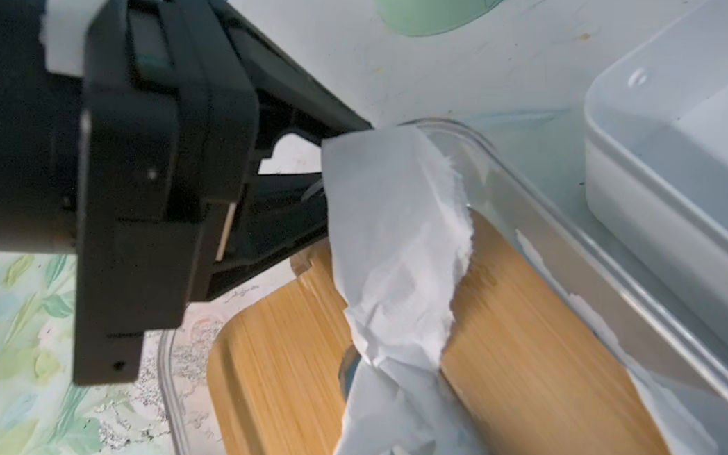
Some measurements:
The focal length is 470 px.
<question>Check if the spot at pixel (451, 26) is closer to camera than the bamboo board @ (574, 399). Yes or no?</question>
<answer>No</answer>
